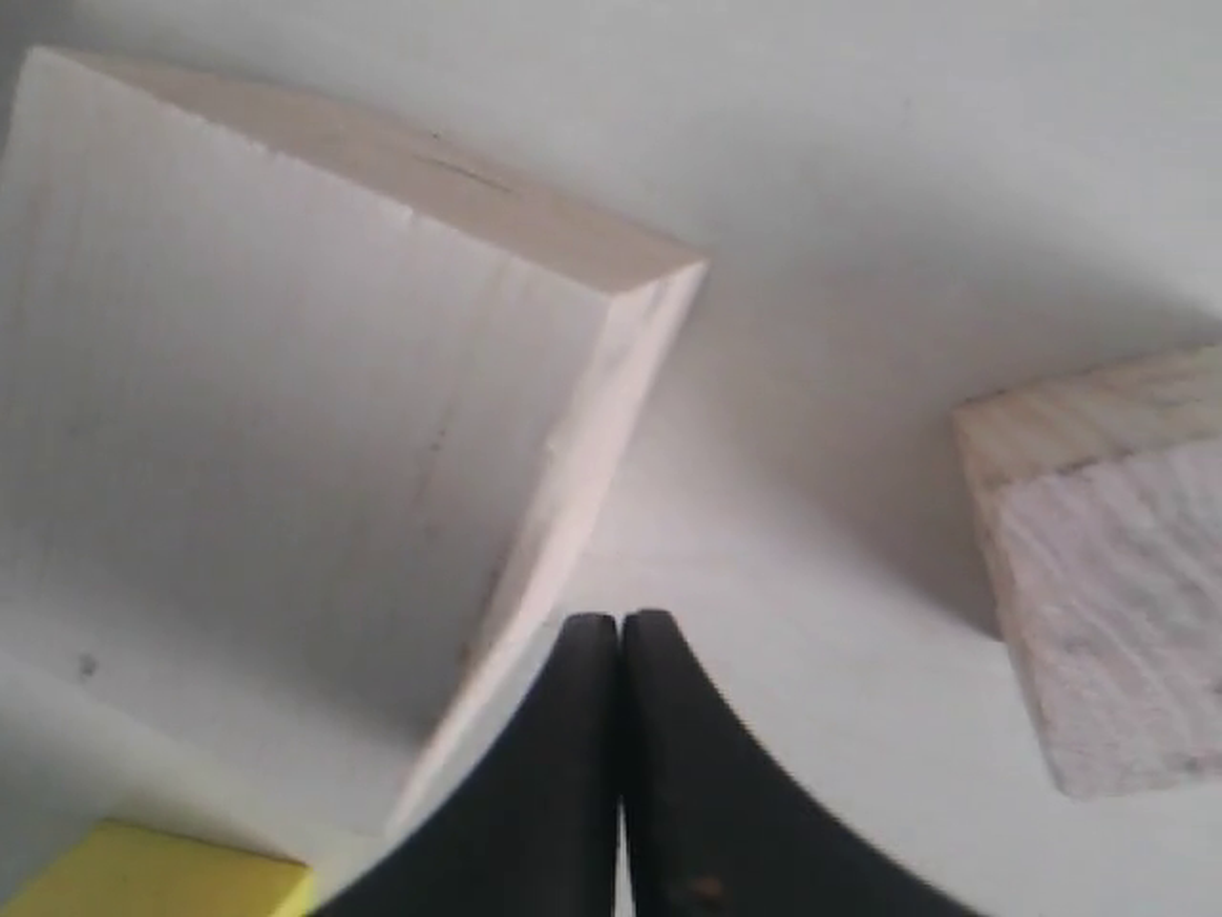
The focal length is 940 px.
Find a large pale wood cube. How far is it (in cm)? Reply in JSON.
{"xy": [1096, 467], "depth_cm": 12.3}
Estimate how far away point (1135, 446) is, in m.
0.124
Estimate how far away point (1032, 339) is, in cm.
16.9
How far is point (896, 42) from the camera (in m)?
0.163
